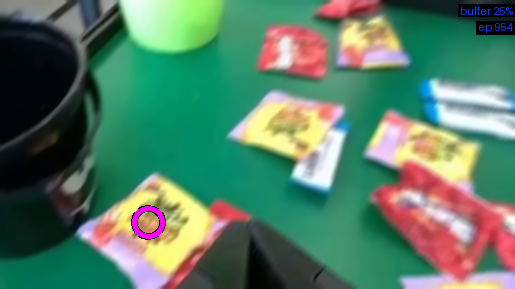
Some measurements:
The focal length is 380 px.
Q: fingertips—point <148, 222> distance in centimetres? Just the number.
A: 17.9
